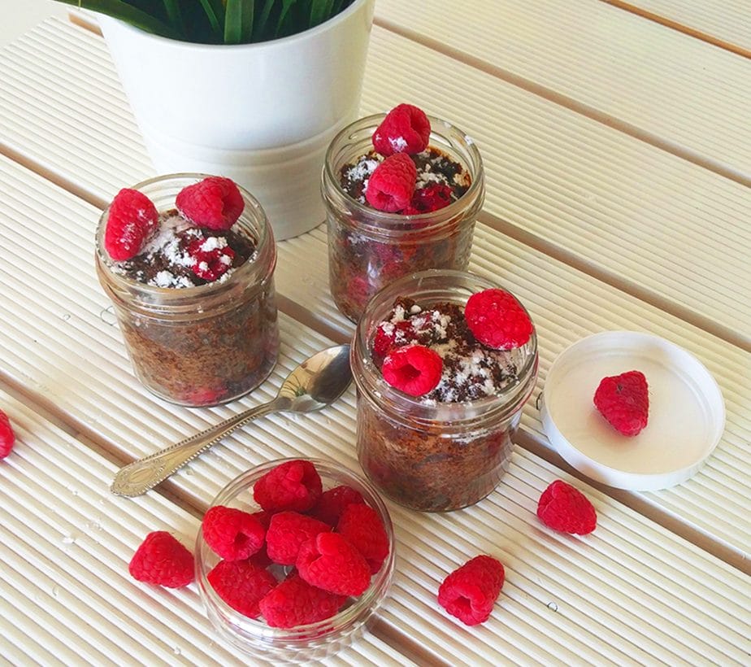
A string stretched from the fresh raspberry @ <298, 603> to the glass mason jar @ <435, 430> would measure 81 millimeters.
The camera is separated from the glass mason jar @ <435, 430> by 511 millimeters.
Of the silver spoon @ <288, 398> and the fresh raspberry @ <298, 603>, nearest the camera position is the fresh raspberry.
In camera coordinates, the white jar lid @ <667, 419> has a depth of 577 millimeters.
Out of pixel <394, 180> and pixel <573, 160>, closest to the camera is pixel <394, 180>.
The scene depth at pixel <154, 545> is 520 millimeters.
The actual distance between the silver spoon @ <288, 398> and the white jar lid @ <667, 419> is close to 158 millimeters.
